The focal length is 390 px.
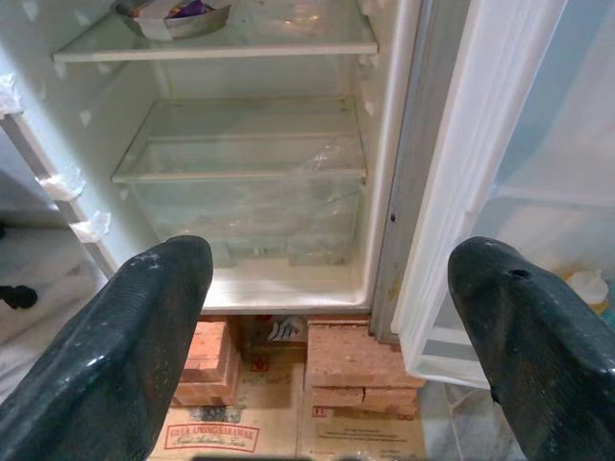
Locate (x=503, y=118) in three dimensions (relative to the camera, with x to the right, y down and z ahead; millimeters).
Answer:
(128, -73, 253)

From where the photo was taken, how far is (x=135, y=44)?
461 mm

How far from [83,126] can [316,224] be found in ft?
1.175

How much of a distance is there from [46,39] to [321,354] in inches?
22.60

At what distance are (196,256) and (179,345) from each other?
0.020 m

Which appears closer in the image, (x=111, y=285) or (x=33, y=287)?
(x=111, y=285)

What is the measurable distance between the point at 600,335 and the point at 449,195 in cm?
28.9

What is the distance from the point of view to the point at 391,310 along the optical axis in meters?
0.574

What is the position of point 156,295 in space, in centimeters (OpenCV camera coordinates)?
(-2.6, 1.1, 6.7)

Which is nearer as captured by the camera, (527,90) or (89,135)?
(527,90)

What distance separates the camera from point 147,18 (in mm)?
438

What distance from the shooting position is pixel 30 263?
1.028m

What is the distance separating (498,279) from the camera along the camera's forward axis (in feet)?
0.258

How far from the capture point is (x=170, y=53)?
0.449m

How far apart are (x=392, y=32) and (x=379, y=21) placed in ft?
0.254

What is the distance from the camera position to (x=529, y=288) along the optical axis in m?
0.071

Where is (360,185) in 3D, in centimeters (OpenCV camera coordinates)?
(7.9, -6.6, 57.5)

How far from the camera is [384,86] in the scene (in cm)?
40.6

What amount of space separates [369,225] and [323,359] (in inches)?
9.82

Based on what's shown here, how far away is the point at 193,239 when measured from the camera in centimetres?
9.7

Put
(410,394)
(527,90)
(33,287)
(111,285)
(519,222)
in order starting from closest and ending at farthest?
(111,285) → (527,90) → (519,222) → (410,394) → (33,287)

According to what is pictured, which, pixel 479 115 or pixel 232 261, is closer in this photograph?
pixel 479 115

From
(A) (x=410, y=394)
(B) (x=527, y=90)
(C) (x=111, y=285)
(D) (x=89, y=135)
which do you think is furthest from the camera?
(A) (x=410, y=394)
